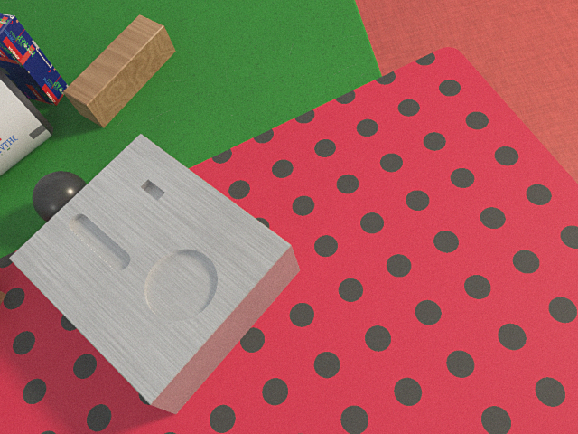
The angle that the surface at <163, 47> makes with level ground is 90 deg.
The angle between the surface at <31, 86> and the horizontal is 90 deg.
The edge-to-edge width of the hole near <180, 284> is 5 cm.
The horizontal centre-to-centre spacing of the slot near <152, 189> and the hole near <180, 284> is 7 cm.
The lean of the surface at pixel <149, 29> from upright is 90 deg.
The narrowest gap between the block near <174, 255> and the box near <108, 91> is 7 cm.
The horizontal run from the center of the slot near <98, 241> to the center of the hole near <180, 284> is 7 cm.
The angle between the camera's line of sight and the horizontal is 62 deg.
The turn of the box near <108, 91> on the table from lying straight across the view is 55 deg.
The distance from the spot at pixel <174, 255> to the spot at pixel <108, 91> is 17 cm.
